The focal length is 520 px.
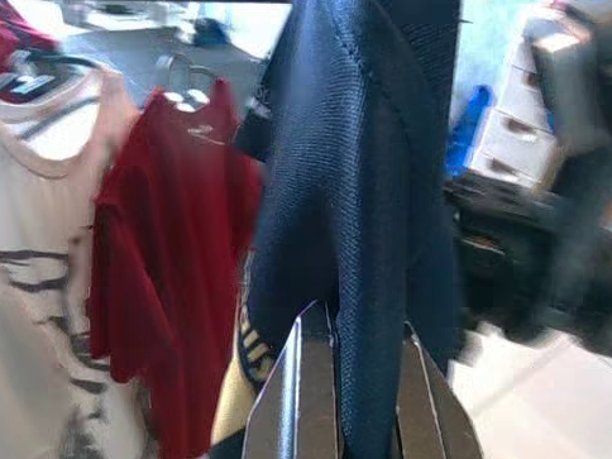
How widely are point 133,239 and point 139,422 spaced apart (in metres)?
0.287

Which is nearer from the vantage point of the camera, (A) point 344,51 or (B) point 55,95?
(A) point 344,51

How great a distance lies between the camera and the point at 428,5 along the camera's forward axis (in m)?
0.074

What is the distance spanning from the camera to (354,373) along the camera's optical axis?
0.070 metres

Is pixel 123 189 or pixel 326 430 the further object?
pixel 123 189

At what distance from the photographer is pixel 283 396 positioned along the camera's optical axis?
0.070 meters

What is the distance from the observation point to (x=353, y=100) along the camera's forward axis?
0.246ft

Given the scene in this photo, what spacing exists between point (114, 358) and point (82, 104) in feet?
0.903

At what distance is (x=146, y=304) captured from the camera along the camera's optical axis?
1.839 ft

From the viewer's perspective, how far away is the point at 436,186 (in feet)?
0.257

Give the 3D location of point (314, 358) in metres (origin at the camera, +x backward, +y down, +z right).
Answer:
(-0.074, 0.019, 0.001)

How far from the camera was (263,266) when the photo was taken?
0.113 m

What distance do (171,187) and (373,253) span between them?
53.6 centimetres

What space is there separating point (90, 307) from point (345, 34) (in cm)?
53.1

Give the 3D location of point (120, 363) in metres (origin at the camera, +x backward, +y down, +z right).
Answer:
(-0.574, 0.150, -0.206)

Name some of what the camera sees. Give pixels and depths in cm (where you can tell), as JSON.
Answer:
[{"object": "red shirt", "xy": [159, 272]}, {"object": "white shirt", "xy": [6, 323], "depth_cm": 51.7}]

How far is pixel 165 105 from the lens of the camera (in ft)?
1.824
